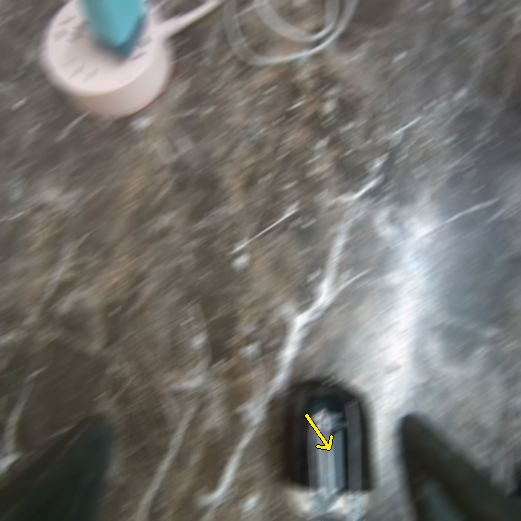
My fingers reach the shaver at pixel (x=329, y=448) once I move 45 millimeters to the right, 83 millimeters down and 46 millimeters forward.
